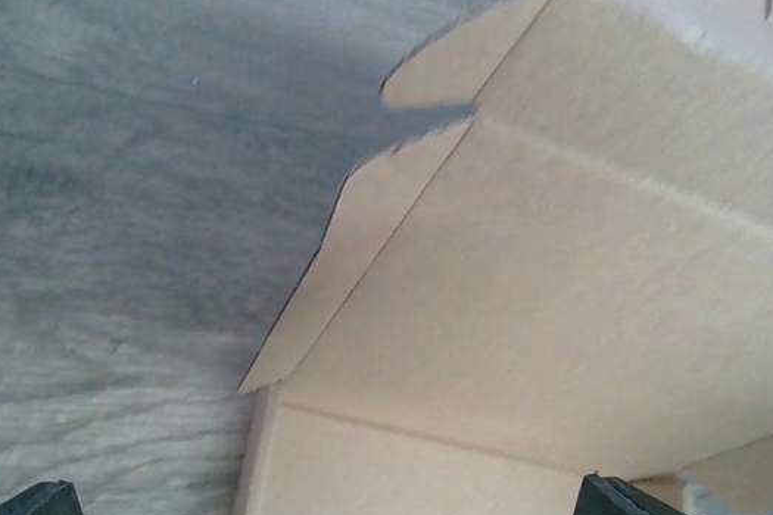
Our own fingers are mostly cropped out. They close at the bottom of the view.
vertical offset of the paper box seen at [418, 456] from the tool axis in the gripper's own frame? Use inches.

Down 3.9 in

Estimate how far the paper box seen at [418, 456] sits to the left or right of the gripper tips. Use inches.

Right 1.6 in

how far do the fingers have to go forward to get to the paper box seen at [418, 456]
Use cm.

13.5 cm

